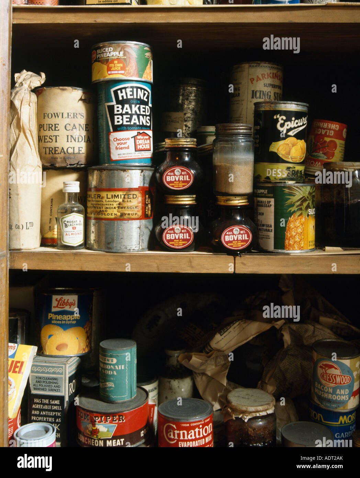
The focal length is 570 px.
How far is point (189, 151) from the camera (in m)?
0.778
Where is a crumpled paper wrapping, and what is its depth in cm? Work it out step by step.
Location: (24, 163)
Opposite edges: (24, 69), (24, 247)
Span in pixels = 247 - 69 = 178 px
Real span ~ 23.7 cm
Depth = focal length * real span / span in pixels = 570 * 23.7 / 178 = 75.9 cm
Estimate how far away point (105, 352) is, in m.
0.740
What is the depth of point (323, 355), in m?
0.760
